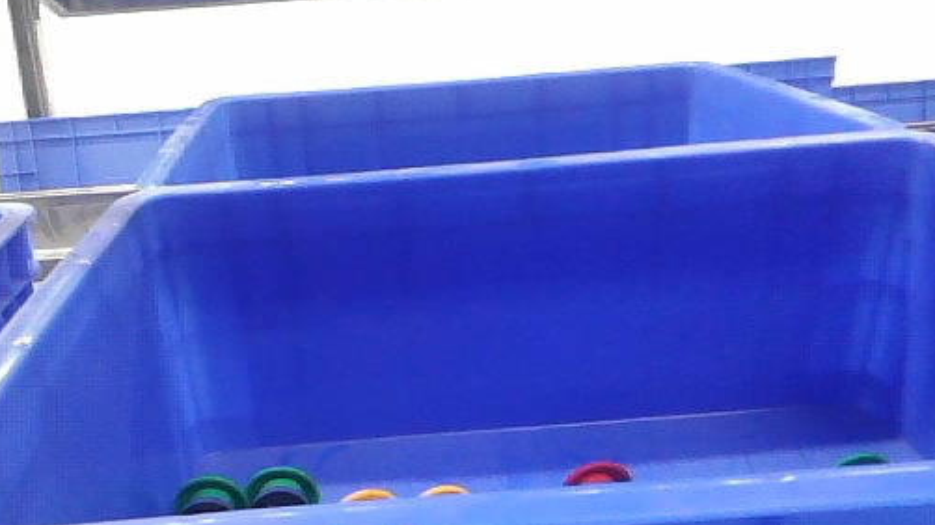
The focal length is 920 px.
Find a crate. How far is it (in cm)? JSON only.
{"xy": [544, 116], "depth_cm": 76.2}
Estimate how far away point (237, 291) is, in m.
0.498
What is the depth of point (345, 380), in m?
0.526
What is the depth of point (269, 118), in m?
0.758
